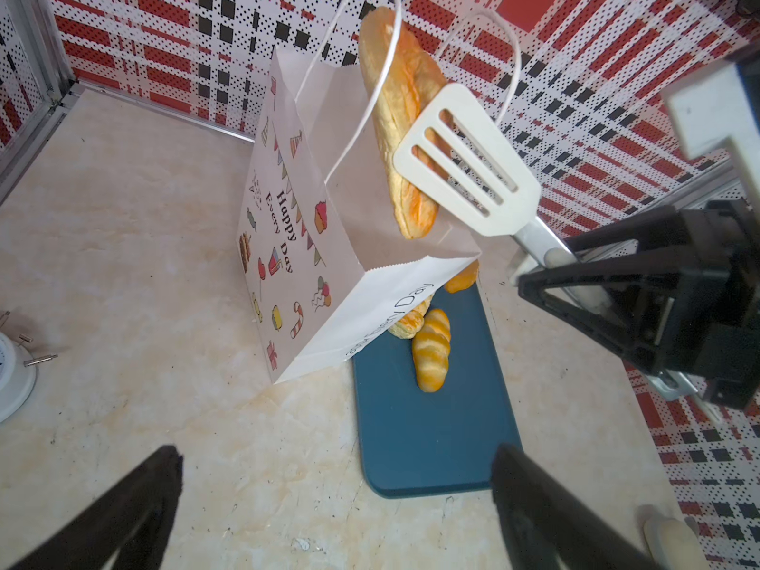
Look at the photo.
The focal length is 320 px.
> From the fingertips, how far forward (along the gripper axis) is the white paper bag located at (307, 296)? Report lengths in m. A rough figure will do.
0.18 metres
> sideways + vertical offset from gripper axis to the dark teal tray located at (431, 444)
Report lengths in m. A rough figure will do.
right: 0.13 metres, down: 0.30 metres
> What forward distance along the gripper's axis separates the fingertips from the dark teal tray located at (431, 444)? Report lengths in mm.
242 millimetres
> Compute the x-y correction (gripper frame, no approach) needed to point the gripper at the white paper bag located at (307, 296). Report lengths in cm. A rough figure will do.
left: 2 centimetres, down: 5 centimetres
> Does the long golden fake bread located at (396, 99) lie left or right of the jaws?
right
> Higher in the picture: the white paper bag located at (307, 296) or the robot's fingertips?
the white paper bag located at (307, 296)
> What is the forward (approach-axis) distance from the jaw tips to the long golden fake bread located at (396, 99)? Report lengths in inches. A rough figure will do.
6 inches
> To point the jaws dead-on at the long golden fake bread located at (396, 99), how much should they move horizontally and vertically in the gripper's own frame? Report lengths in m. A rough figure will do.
right: 0.04 metres, up: 0.09 metres
